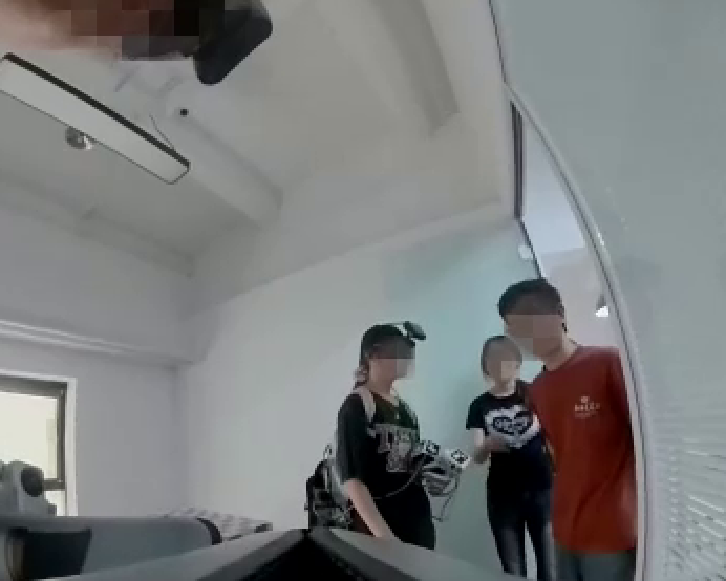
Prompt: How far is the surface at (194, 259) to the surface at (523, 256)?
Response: 318.9 centimetres

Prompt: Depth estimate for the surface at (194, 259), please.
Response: 335.4 centimetres

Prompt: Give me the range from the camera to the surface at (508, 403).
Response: 145.0 centimetres

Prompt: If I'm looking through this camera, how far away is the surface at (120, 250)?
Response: 262.0 centimetres

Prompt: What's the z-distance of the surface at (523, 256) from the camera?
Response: 190.6 centimetres

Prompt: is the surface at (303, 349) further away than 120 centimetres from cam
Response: Yes

